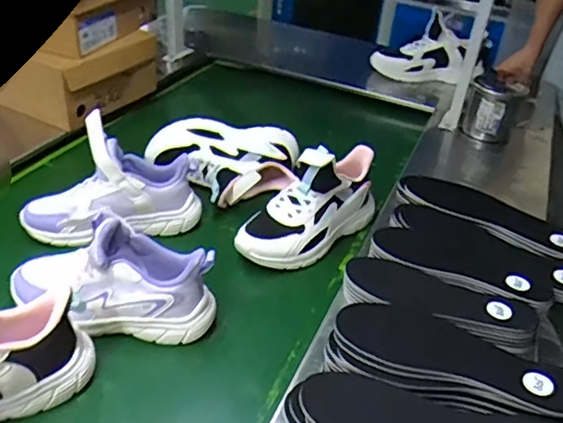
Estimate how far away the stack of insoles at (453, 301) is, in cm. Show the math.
Opposite edges: (344, 272), (536, 331)
Actual size parallel to the image plane ≈ 23.7 cm
Apparent size = √((536 − 344)² + (331 − 272)²) = 201 px
Focal length ≈ 560 px
Distance from the camera = focal length × actual size / apparent size = 560 × 23.7 / 201 = 66.0 cm
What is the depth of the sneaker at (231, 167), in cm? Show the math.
Opposite edges: (143, 156), (294, 174)
Actual size parallel to the image plane ≈ 24.1 cm
Apparent size = √((294 − 143)² + (174 − 156)²) = 152 px
Distance from the camera = focal length × actual size / apparent size = 560 × 24.1 / 152 = 88.8 cm
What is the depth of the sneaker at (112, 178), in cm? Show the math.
Opposite edges: (19, 211), (201, 211)
Actual size parallel to the image plane ≈ 25.0 cm
Apparent size = 201 − 19 = 182 px
Distance from the camera = focal length × actual size / apparent size = 560 × 25.0 / 182 = 76.9 cm
